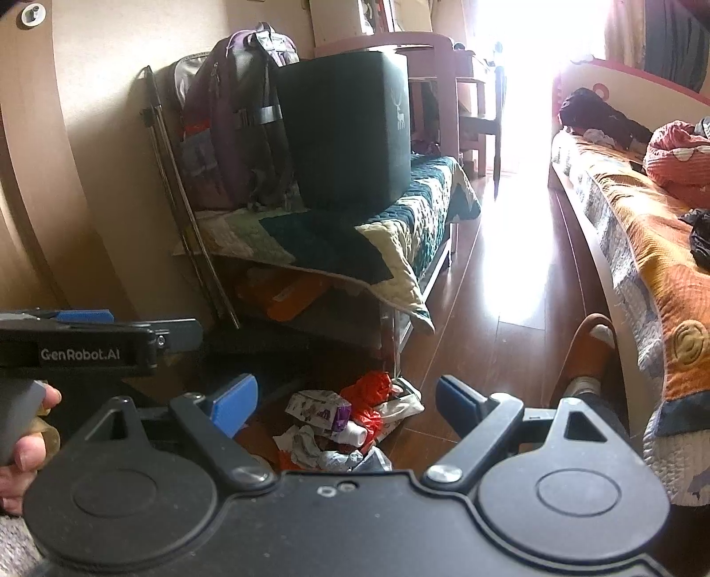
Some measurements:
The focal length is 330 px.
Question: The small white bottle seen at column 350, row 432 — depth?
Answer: It's roughly 644 mm from the lens.

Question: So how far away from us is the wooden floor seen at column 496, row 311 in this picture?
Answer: Looks like 988 mm.

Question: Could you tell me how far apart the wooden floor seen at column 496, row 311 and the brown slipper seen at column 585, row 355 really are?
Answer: Roughly 408 mm in a straight line.

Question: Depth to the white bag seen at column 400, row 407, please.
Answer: Maybe 714 mm.

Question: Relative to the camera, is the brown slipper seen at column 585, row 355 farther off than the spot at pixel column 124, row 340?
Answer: Yep.

